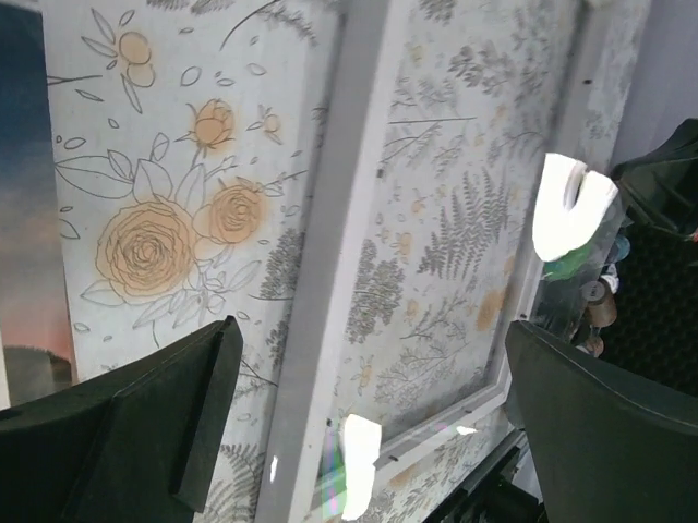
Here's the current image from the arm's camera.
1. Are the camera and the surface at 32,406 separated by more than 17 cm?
no
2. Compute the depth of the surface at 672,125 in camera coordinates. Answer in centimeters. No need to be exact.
70
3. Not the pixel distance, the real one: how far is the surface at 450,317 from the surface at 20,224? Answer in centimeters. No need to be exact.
33
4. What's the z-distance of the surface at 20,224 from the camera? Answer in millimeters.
150
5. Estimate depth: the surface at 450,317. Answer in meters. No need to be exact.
0.41
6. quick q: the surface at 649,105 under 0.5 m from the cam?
no
